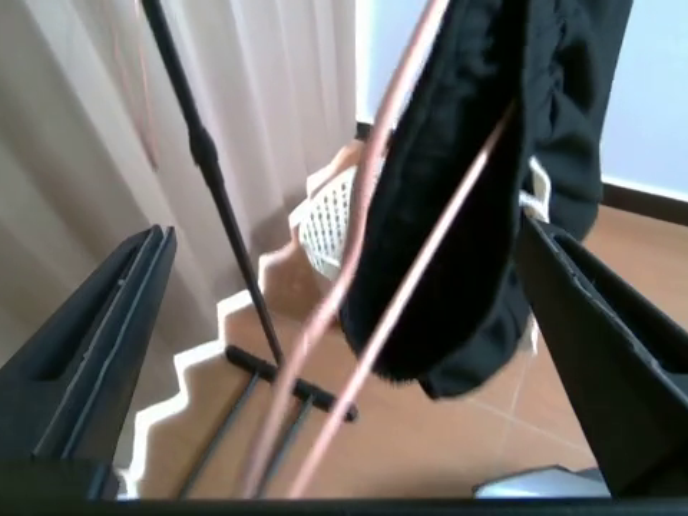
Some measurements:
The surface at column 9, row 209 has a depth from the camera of 69cm.
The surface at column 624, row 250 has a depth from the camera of 147cm.
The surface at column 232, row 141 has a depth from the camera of 111cm.
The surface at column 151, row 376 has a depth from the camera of 115cm.
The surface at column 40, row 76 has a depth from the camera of 65cm.
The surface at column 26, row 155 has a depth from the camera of 68cm.
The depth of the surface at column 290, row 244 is 158cm.
